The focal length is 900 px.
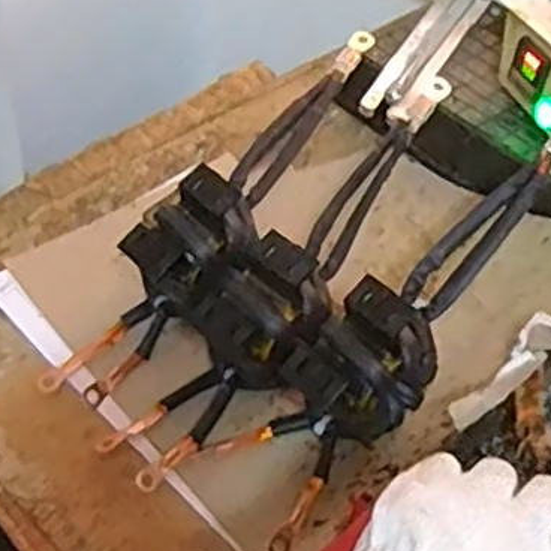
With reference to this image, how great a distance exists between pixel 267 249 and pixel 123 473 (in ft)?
0.676

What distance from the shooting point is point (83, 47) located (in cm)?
152.8

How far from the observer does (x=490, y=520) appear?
40.0 centimetres

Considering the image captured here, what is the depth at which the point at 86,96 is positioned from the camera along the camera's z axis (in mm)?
1593

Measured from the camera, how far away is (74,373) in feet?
2.428

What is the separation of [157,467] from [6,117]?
42.28 inches

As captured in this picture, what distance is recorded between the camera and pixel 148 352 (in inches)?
29.99

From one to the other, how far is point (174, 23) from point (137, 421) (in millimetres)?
994

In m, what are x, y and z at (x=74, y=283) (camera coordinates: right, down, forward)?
(-0.182, 0.008, 0.814)

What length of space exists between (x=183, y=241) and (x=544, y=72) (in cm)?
39.3

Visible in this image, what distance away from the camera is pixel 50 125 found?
160.6 cm

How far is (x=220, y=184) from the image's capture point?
73.3 cm

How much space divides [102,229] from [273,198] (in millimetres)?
181

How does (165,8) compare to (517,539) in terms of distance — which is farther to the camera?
(165,8)

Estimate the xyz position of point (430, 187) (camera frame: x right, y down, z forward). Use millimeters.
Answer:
(153, -86, 899)

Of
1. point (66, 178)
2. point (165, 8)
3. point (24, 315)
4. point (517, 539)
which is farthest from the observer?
point (165, 8)

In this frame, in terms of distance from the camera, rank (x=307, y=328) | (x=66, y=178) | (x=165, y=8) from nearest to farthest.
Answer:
(x=307, y=328), (x=66, y=178), (x=165, y=8)

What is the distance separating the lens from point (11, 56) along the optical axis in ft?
4.916

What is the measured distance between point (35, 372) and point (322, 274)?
251 millimetres

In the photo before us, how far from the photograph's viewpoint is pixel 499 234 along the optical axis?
71.6cm

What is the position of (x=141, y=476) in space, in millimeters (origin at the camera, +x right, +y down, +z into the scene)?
(-102, 153, 678)

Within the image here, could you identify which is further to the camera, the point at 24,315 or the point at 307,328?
the point at 24,315
